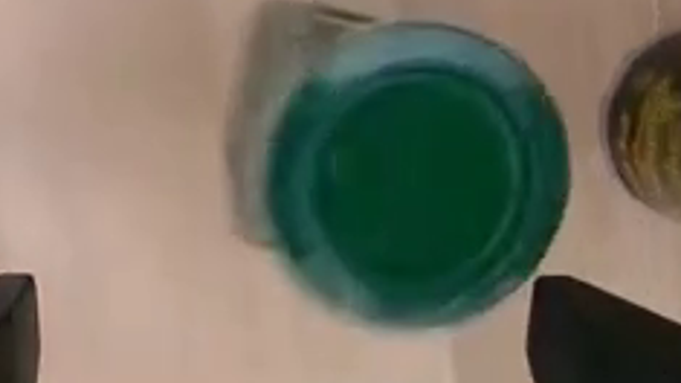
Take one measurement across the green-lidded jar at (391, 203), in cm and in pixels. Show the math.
True size ≈ 4.3 cm
Opposite edges: (373, 322), (421, 21)
Size in the image = √((421 - 373)² + (322 - 21)²) = 305 px
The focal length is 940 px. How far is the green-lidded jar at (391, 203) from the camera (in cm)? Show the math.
Distance = focal length · true size / size in the image = 940 · 4.3 / 305 = 13.3 cm
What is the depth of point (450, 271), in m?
0.13
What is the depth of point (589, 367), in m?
0.10
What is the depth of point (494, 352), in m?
0.25
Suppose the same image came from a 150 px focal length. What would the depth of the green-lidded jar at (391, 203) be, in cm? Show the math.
Distance = focal length · true size / size in the image = 150 · 4.3 / 305 = 2.1 cm
